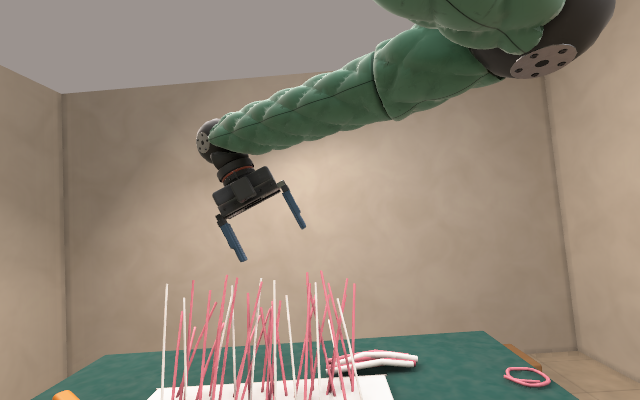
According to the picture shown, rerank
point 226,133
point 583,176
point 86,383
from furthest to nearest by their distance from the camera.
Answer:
point 583,176 > point 86,383 > point 226,133

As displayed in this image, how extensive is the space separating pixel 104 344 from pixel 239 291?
4.193 feet

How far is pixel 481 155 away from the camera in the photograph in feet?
9.275

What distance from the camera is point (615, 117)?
7.191 feet

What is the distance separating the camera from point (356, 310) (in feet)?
9.100

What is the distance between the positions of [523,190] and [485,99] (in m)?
0.869

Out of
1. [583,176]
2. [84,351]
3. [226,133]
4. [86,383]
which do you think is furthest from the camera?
[84,351]

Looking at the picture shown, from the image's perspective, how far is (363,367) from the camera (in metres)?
1.020

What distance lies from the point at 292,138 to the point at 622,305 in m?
2.909

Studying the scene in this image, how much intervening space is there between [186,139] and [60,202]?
1255 millimetres

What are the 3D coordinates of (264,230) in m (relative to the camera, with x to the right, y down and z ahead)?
(-0.492, 0.271, 2.842)

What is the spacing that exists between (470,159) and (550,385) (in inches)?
88.23

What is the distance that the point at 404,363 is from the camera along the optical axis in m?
1.025

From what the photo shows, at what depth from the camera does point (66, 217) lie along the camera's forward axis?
2.902m

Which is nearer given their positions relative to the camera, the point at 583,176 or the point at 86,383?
the point at 86,383

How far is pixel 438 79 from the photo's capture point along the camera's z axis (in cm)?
33.9

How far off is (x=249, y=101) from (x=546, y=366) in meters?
3.272

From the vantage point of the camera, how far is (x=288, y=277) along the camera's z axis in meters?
2.809

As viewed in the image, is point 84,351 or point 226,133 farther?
point 84,351

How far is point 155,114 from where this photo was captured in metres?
2.939

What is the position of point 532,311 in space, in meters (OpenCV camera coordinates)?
(1.811, 0.950, 2.730)

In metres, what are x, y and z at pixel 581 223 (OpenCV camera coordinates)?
(2.087, 0.188, 2.557)

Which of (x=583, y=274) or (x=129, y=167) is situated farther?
(x=129, y=167)
